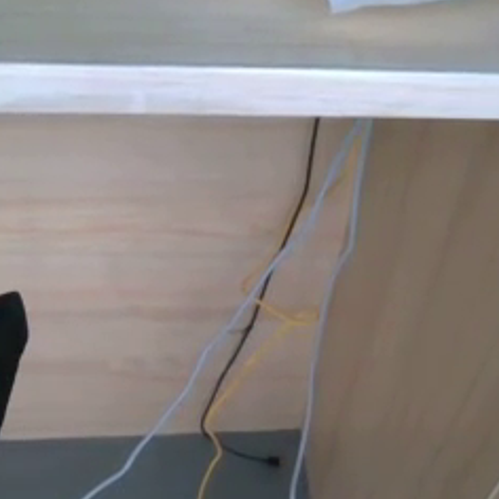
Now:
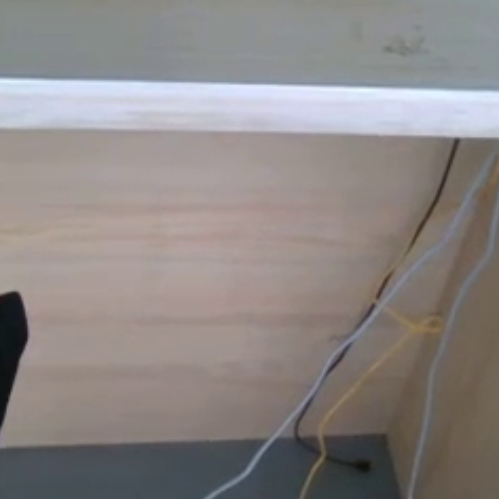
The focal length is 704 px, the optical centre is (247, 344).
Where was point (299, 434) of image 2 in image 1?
[203, 430]
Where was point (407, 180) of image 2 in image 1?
[277, 169]
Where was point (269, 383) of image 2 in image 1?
[170, 378]
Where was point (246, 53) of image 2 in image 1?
out of view
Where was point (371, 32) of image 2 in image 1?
out of view
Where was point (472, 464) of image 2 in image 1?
[351, 459]
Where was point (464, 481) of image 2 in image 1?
[347, 476]
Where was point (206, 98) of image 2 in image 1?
out of view
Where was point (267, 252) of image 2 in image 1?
[143, 245]
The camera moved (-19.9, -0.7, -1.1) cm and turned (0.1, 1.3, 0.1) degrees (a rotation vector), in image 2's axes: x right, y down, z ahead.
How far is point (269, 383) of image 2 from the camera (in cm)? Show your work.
Match in image 1: (170, 378)
Lens distortion: small
Without the rotation = (170, 378) rotated by (-0.1, -1.3, -0.1) degrees = (154, 379)
Disparity in x = 154 - 269 = -115 px
Pixels from centre = 154 - 247 = -93 px
Depth = (focal length * move right - pixels from centre * move ahead) / disparity = (704 * (-19.9) - (-93) * (-1.1)) / (-115) = (-14009.6 - 102.3) / (-115) = -14111.9 / (-115) = 122.7 cm
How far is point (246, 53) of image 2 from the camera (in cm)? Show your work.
Match in image 1: out of view, so can't triangulate
Estimated depth: about 26.5 cm
